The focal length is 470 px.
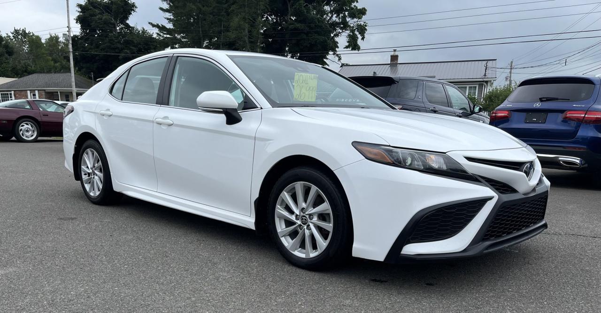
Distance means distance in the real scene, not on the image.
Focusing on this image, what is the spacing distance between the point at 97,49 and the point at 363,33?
38.6 m

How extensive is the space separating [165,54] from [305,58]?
38583 millimetres

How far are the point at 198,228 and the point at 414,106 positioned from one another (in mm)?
5340

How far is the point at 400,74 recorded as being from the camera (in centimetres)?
4231

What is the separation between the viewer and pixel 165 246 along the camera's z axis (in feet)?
12.0

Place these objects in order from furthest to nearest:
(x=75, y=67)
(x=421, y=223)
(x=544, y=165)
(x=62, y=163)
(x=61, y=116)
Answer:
(x=75, y=67), (x=61, y=116), (x=62, y=163), (x=544, y=165), (x=421, y=223)

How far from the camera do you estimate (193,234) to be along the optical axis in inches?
158

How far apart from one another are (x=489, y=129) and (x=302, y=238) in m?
1.56

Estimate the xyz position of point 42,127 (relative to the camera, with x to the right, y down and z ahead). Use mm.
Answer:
(-8002, -897, 14531)

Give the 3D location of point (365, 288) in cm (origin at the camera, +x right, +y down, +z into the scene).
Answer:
(40, 81, 288)

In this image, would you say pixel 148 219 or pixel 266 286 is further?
pixel 148 219

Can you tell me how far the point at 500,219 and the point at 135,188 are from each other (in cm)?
318

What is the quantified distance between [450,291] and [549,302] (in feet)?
1.78

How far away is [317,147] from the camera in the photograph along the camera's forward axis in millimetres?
2939

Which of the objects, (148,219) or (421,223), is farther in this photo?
(148,219)

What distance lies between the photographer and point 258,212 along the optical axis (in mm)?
3338

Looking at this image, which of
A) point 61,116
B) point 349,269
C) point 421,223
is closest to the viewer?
point 421,223

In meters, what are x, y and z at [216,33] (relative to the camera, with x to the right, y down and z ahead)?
(-8.24, -12.01, 45.75)

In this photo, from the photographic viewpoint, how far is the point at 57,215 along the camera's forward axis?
15.0ft

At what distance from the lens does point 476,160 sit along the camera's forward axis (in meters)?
2.73

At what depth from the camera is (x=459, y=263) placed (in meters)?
3.34

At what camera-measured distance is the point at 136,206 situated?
5.06m

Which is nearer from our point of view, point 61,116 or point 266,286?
point 266,286
